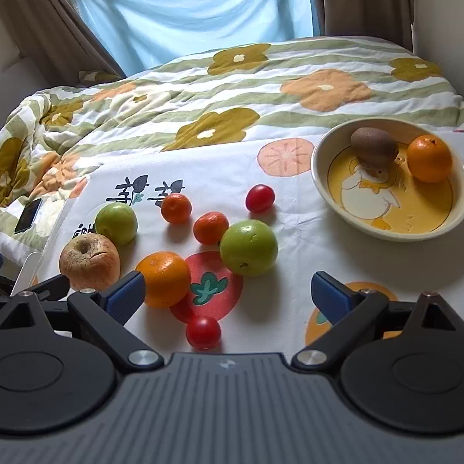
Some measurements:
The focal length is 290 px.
Q1. When the bowl at pixel x=428, y=211 is dragged toward the photo's centre, which side of it leads, left or right?
Options: right | left
A1. left

Q2. Held up as a printed transparency and seen from its reverse side, which side of the small orange at pixel x=165, y=271 would the green fruit at pixel x=249, y=245 be on, right or left?
Options: right | left
A2. left

Q3. If the small orange at pixel x=165, y=271 slid steadily leftward across the picture while the green fruit at pixel x=249, y=245 stayed put, would their side-to-side gap shrink at first?
Options: no | yes
A3. no

